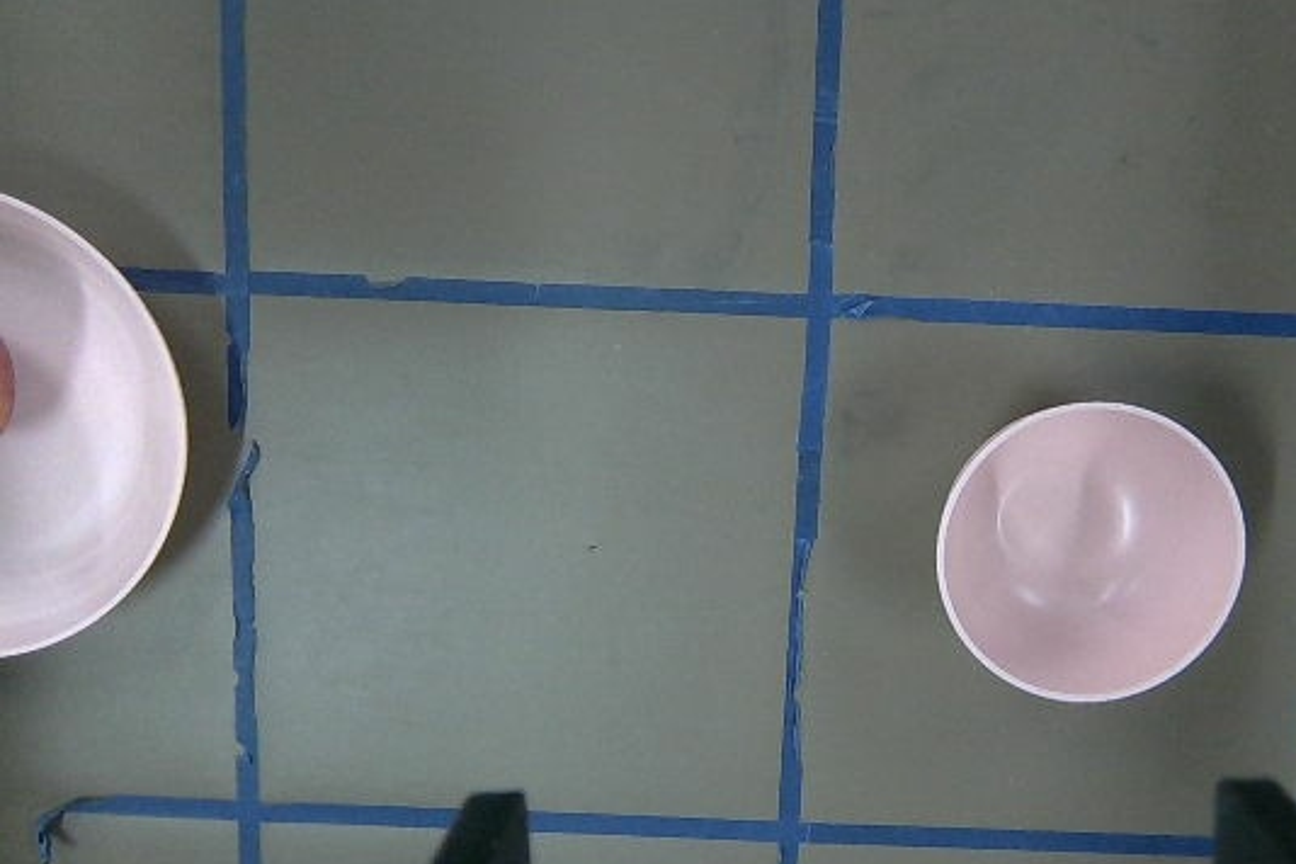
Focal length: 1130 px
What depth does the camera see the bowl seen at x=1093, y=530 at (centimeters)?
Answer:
About 50 centimeters from the camera.
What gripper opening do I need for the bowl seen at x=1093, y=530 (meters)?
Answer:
About 0.12 meters, judging by the image.
